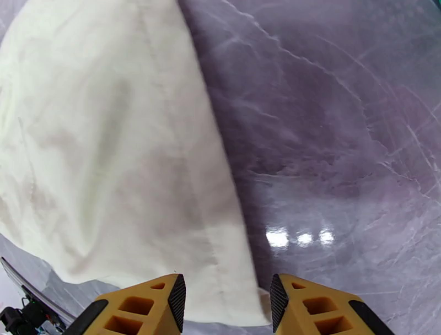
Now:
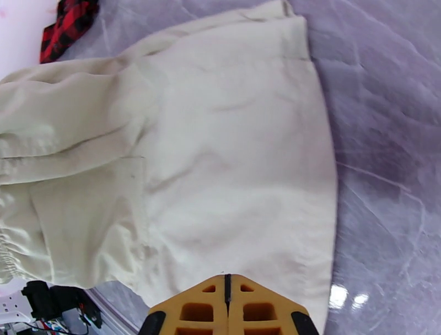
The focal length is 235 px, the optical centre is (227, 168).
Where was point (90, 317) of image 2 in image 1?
[57, 324]
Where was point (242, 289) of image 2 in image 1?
on the gripper
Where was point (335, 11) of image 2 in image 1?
out of view
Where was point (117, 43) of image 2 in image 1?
out of view
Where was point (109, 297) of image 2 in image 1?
[52, 298]
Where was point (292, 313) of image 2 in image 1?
on the gripper
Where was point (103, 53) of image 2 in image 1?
out of view
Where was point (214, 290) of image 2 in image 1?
on the gripper
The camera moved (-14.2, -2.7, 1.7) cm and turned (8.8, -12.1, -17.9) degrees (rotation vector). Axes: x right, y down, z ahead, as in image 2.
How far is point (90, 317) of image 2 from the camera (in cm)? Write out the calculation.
Same point in image 1: (57, 324)
Lens distortion: too large to triangulate
Depth by eye ≈ 33.8 cm
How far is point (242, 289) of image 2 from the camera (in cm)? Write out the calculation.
Same point in image 1: it moves with the camera, so can't triangulate
Depth by eye ≈ 7.8 cm
